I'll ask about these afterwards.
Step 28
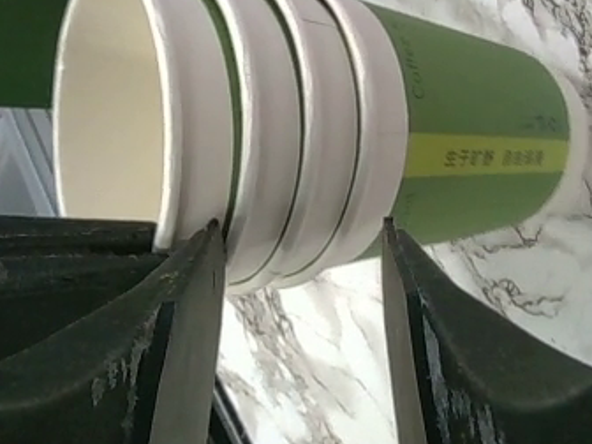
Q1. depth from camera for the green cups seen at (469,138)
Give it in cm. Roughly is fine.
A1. Approx. 19 cm.

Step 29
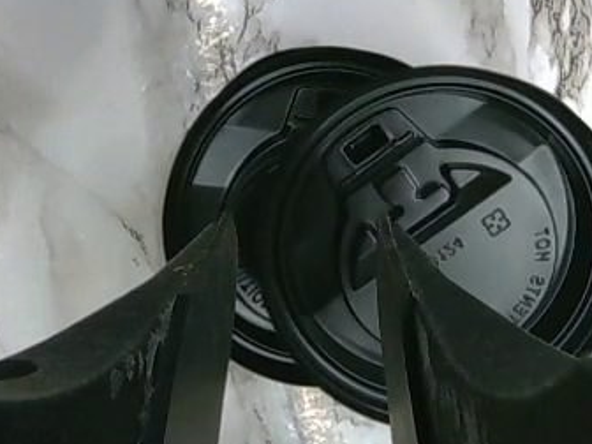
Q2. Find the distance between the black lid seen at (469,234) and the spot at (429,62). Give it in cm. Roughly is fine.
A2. Approx. 7 cm.

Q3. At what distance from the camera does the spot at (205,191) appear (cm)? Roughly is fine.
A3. Approx. 19 cm.

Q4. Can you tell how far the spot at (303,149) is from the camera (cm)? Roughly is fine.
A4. Approx. 17 cm.

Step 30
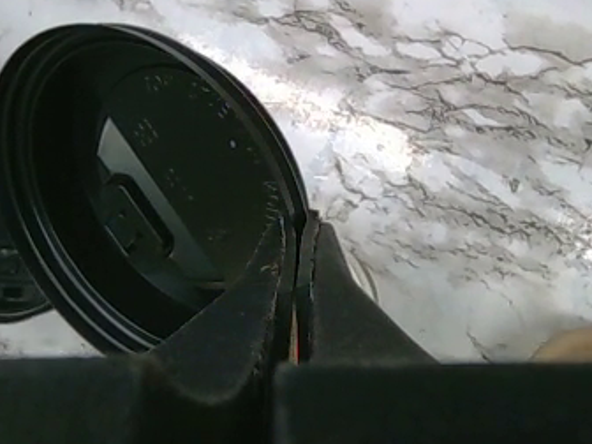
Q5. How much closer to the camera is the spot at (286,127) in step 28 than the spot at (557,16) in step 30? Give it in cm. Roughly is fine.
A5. 19 cm.

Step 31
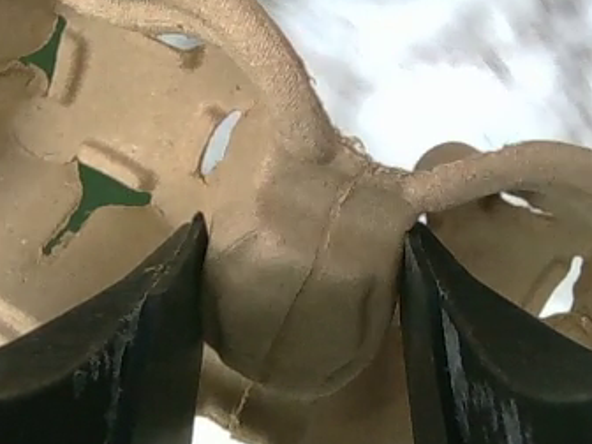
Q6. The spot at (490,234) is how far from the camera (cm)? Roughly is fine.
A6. Approx. 15 cm.

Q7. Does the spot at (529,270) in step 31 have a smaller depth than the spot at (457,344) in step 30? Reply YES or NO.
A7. YES.

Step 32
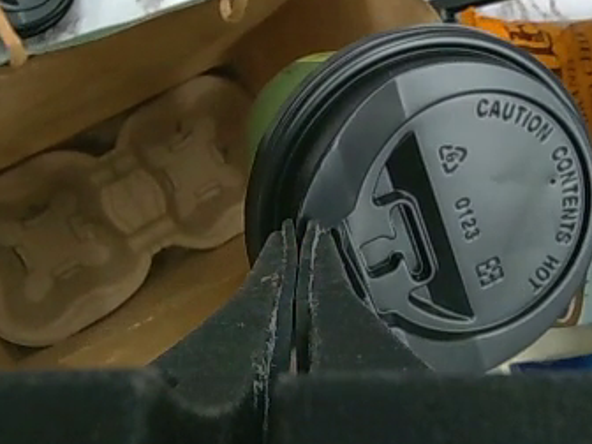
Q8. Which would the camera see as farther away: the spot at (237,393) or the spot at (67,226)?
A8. The spot at (67,226).

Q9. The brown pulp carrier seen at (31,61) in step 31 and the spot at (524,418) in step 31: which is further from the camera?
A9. The brown pulp carrier seen at (31,61) in step 31.

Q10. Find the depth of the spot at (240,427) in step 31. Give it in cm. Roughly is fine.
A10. Approx. 15 cm.

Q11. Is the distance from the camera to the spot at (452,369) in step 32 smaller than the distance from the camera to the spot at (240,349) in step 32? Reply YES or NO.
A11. NO.

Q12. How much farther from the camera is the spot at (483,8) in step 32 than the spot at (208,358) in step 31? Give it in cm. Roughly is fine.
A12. 44 cm.

